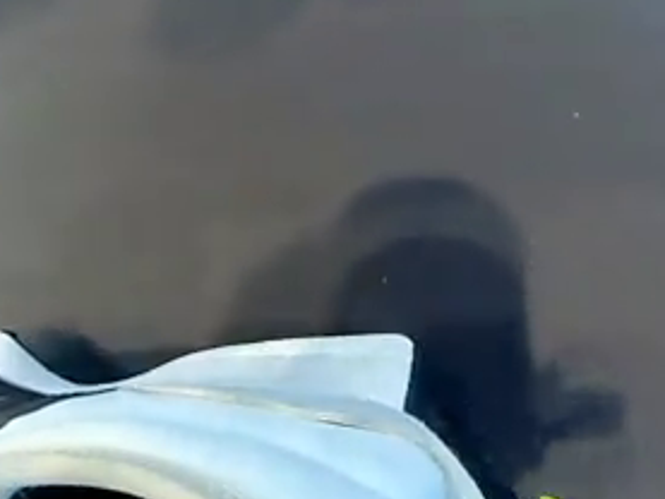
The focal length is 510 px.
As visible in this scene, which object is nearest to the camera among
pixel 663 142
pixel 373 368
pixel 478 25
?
pixel 373 368

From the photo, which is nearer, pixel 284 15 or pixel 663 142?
pixel 663 142

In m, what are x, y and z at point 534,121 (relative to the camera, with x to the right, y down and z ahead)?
(0.074, -0.051, 0.178)

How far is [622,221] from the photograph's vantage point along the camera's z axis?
16.6 centimetres

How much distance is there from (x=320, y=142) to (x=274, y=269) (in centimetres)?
5.0

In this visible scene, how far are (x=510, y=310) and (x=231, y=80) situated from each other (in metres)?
0.15

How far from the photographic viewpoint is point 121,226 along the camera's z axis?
205 mm

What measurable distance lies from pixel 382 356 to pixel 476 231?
7.6 cm

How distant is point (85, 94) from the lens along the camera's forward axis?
221 millimetres

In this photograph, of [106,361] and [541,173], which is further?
[106,361]

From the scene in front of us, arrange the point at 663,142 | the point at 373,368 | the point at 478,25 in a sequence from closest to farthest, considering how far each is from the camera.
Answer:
the point at 373,368 < the point at 663,142 < the point at 478,25

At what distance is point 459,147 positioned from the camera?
0.18 meters

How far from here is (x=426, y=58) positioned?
0.624ft

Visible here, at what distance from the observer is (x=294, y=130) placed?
195mm

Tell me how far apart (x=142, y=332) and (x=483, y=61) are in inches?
6.76

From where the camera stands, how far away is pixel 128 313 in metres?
0.20

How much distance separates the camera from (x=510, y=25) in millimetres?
187

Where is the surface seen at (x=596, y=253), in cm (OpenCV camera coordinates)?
(9.5, 0.0, 16.7)

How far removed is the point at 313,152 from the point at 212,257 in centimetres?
5.5

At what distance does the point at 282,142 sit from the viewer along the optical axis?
195 millimetres

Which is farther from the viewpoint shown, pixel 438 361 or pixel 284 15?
pixel 284 15

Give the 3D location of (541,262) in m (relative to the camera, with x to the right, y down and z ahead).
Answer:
(0.074, 0.004, 0.170)

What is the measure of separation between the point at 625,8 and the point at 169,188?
0.21m
